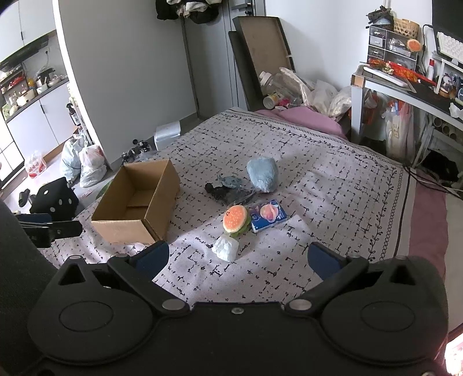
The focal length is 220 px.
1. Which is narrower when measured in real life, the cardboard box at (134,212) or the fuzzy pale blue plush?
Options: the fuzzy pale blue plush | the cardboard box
the fuzzy pale blue plush
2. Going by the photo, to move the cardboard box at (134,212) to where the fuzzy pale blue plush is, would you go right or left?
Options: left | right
right
